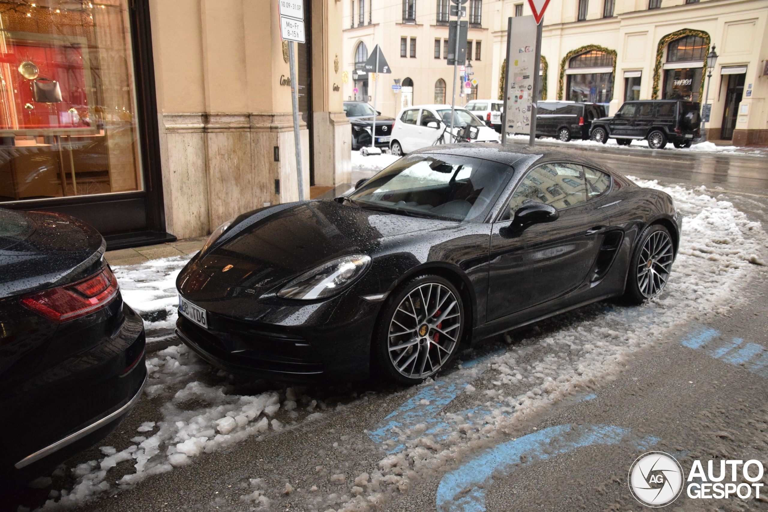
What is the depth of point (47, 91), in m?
6.816
